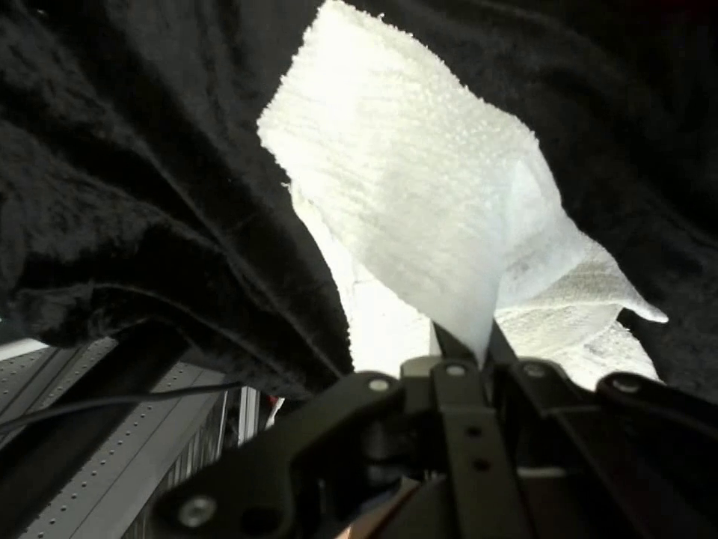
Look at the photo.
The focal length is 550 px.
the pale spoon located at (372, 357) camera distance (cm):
no pale spoon in view
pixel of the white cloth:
(407, 171)
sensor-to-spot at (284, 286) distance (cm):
30.0
